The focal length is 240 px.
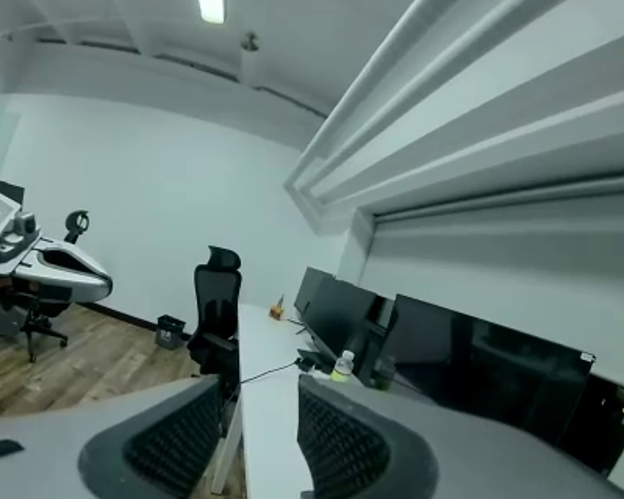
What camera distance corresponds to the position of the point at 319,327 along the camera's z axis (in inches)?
45.99

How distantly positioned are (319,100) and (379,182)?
66.78 inches

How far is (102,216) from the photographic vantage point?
1.914 metres

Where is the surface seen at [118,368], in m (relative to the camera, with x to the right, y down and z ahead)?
(-1.473, 0.939, 1.320)

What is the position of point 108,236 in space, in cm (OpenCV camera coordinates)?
(-214.4, -16.0, 194.4)

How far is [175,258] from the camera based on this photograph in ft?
7.147

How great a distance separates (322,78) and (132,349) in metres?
3.391

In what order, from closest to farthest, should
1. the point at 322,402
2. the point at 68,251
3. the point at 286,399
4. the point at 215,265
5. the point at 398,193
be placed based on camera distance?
the point at 322,402, the point at 68,251, the point at 286,399, the point at 398,193, the point at 215,265

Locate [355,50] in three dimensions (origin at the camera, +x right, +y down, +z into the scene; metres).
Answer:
(0.482, -1.835, 1.884)

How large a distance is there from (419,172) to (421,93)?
480 millimetres

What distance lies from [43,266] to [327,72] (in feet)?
9.454

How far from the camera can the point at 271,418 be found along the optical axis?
601 millimetres

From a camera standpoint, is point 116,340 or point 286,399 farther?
point 116,340

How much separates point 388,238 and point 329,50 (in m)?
1.869

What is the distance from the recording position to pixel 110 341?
157.4 cm

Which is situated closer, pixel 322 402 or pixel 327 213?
pixel 322 402

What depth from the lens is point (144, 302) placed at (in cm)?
207.8

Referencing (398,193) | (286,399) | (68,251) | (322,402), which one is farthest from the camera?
(398,193)

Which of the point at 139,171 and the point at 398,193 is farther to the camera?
the point at 139,171

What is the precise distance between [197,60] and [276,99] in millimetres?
1133

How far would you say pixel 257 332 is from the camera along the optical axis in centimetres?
132.4

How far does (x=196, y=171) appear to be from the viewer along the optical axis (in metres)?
2.236

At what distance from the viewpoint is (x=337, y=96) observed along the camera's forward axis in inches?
101.60
